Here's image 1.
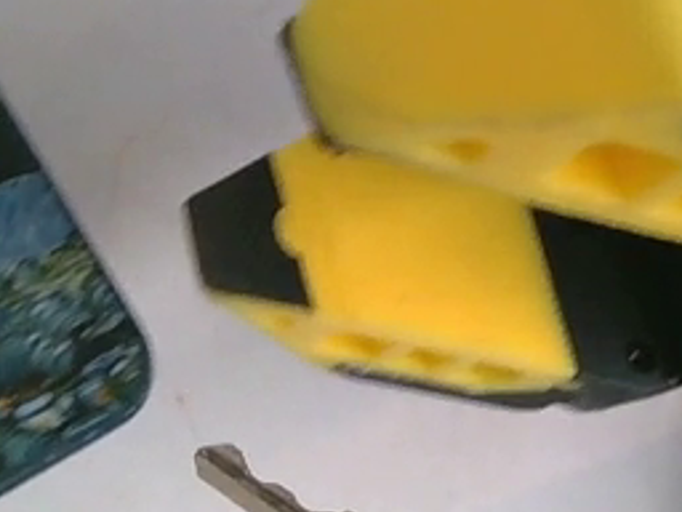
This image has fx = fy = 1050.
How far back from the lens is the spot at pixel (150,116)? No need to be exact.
The distance from the camera to the spot at pixel (150,116) is 336 mm.
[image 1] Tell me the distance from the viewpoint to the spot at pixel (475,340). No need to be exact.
The camera sees the spot at pixel (475,340) at a depth of 156 mm.
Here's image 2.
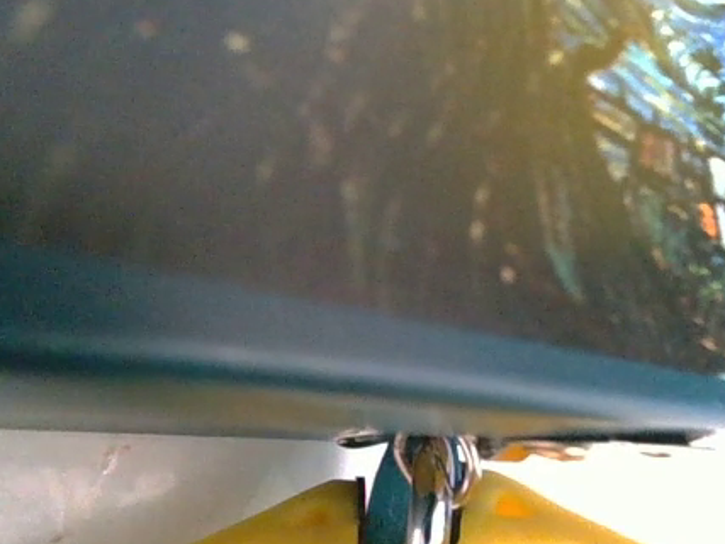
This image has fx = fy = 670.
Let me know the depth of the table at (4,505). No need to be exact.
From the lens, the table at (4,505) is about 78 mm away.
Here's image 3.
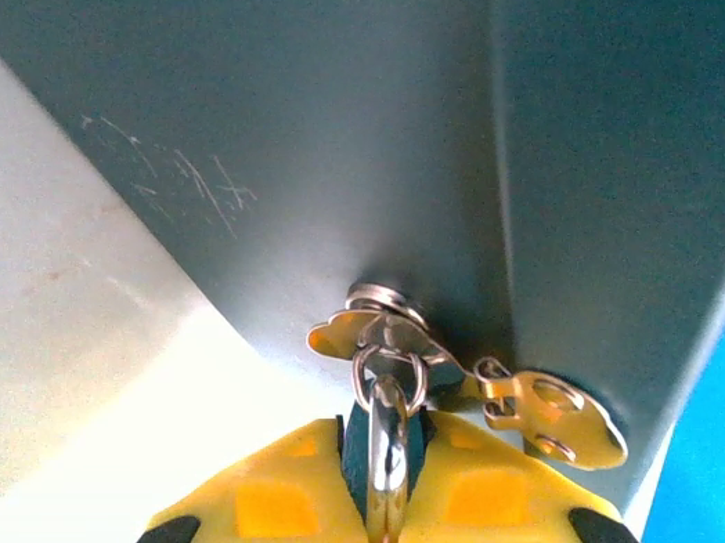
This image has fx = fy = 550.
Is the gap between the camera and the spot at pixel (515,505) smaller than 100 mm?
Yes
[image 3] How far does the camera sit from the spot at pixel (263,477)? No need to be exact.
The range from the camera to the spot at pixel (263,477) is 73 mm.
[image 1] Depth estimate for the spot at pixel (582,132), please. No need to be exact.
The camera is separated from the spot at pixel (582,132) by 91 mm.
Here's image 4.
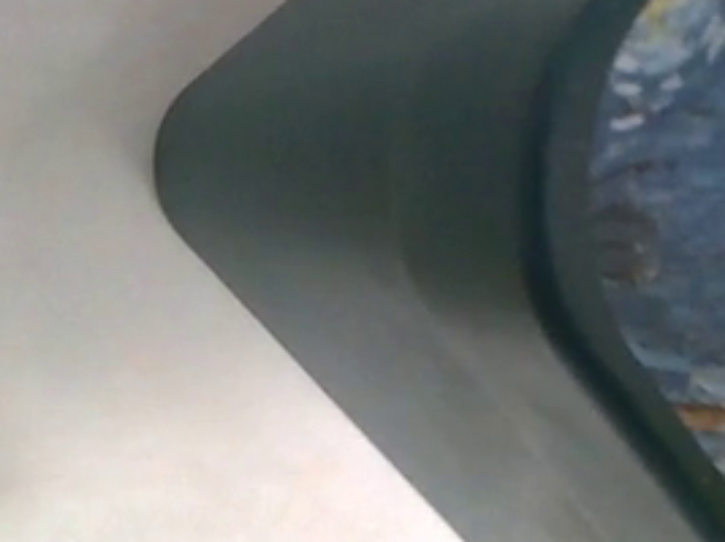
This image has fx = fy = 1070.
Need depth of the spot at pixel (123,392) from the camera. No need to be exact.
The camera's distance to the spot at pixel (123,392) comes out to 121 mm.
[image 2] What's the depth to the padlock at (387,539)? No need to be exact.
The distance between the lens and the padlock at (387,539) is 72 mm.
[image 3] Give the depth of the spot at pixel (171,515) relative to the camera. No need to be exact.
The distance between the lens and the spot at pixel (171,515) is 64 mm.
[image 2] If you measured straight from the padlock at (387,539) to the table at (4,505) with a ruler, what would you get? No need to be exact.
The segment joining the padlock at (387,539) and the table at (4,505) has a length of 44 mm.
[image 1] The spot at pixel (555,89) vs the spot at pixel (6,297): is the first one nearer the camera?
Yes
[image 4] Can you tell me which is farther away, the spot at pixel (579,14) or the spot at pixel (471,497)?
Between the spot at pixel (579,14) and the spot at pixel (471,497), the object deeper in the scene is the spot at pixel (471,497).
